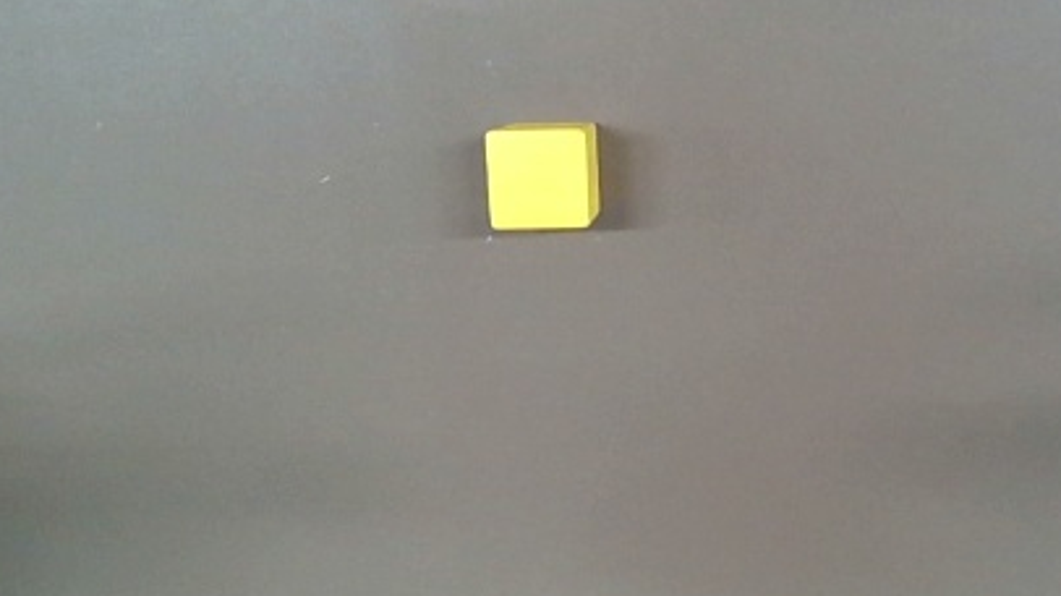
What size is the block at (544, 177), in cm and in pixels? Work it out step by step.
True size ≈ 5.5 cm
Edges: (487, 177), (599, 177)
Size in pixels = 599 - 487 = 112 px
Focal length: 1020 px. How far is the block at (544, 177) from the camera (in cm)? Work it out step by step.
Distance from the camera = focal length × true size / size in pixels = 1020 × 5.5 / 112 = 50.1 cm
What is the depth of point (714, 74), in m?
0.526
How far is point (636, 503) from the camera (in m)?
0.591
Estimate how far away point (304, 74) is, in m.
0.541
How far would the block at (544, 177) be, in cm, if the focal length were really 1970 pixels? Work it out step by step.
Distance from the camera = focal length × true size / size in pixels = 1970 × 5.5 / 112 = 96.7 cm
